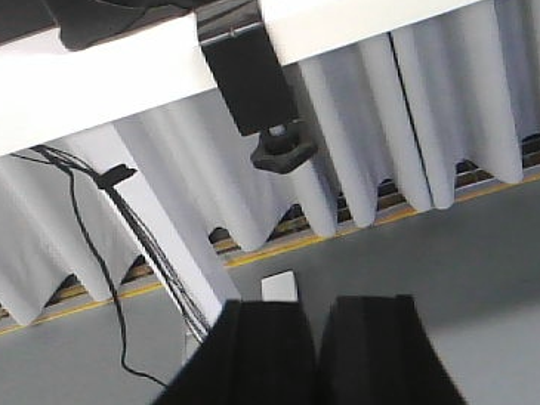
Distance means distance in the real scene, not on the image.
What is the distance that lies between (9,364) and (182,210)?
0.831 m

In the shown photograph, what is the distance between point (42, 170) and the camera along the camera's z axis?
1295mm

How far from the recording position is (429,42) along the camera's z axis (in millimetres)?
1172

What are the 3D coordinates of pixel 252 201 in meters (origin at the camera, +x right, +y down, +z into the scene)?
(-0.033, -0.001, 1.377)

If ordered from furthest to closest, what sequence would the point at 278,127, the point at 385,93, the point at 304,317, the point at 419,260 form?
1. the point at 419,260
2. the point at 385,93
3. the point at 278,127
4. the point at 304,317

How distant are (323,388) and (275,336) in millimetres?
12

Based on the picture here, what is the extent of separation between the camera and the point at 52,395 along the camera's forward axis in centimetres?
137.9

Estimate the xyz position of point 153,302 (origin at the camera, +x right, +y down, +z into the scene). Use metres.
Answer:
(-0.228, 0.195, 1.464)

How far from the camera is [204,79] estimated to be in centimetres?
35.4

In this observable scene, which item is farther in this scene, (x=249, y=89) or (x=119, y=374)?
(x=119, y=374)

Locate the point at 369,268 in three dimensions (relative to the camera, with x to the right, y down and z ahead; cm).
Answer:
(18.2, 12.1, 133.7)

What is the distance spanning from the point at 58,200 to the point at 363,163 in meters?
0.551

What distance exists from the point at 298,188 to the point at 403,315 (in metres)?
1.217

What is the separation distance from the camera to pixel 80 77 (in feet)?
1.158

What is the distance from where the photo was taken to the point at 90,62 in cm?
36.0

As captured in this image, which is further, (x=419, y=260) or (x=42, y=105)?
(x=419, y=260)

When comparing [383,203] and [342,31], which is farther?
[383,203]

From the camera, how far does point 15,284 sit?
57.38 inches

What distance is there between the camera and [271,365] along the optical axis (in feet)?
0.320

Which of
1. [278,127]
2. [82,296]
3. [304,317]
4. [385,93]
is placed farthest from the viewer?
[82,296]

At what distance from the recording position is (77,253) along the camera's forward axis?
1.400 m

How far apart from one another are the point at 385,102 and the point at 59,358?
785 millimetres

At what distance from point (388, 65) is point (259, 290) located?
496mm
